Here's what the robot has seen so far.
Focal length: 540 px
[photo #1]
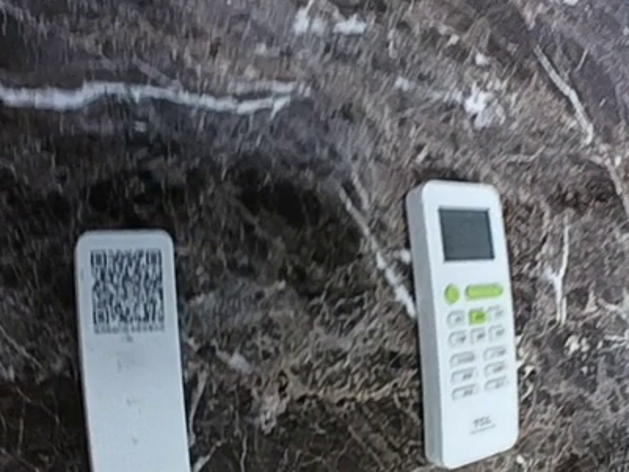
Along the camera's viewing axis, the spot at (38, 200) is 7 in out.
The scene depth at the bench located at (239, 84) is 9 in.
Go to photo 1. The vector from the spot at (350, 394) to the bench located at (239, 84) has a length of 6 in.
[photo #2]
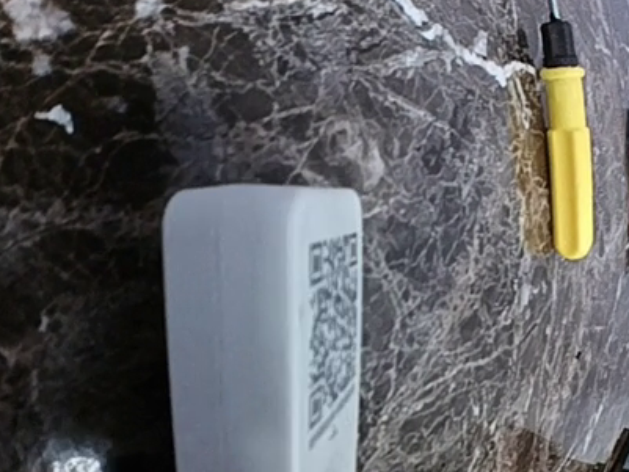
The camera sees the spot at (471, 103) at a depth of 6 in.
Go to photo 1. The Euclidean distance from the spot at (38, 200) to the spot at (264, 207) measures 4 in.
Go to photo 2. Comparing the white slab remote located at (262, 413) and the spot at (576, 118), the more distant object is the spot at (576, 118).
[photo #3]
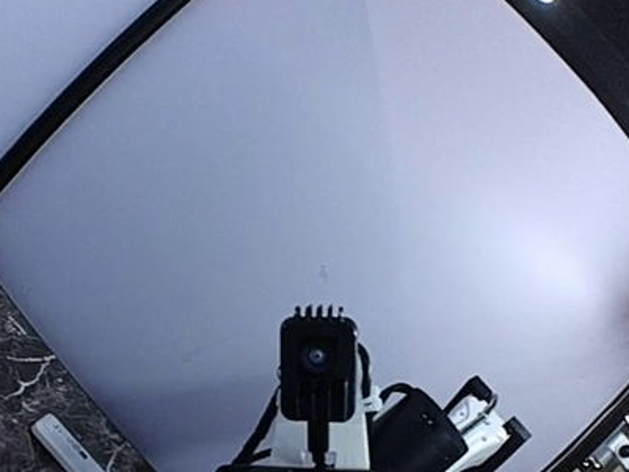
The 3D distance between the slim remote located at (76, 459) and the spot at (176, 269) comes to 14 in.
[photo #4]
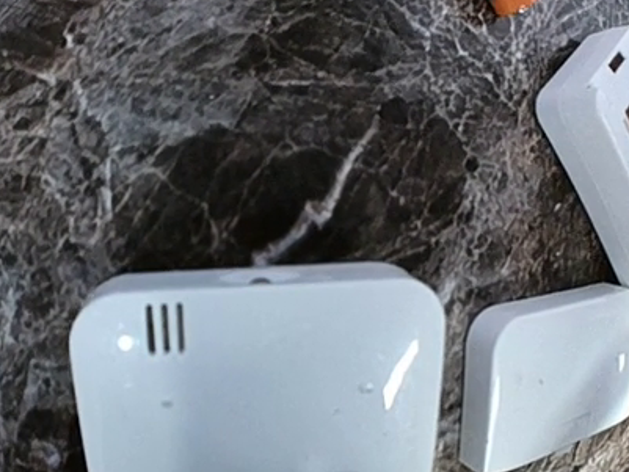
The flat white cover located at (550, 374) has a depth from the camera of 4 in.
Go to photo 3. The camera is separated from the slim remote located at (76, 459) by 22 in.
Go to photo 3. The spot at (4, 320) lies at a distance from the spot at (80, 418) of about 7 in.
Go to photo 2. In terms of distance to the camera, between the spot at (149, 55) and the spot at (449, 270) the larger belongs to the spot at (449, 270).
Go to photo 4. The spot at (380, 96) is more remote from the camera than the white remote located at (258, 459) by 1 in.
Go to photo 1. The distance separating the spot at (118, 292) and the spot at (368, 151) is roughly 6 in.
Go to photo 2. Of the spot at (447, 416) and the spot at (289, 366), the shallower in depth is the spot at (289, 366).
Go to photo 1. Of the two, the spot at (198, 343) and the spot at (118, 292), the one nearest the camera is the spot at (118, 292).
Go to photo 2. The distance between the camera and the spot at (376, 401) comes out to 5 in.
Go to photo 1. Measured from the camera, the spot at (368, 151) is 10 in away.
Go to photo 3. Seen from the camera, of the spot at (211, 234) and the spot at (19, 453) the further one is the spot at (211, 234).
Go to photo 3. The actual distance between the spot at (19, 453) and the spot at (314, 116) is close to 25 in.
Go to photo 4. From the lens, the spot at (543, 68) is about 5 in away.
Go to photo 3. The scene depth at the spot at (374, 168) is 33 in.
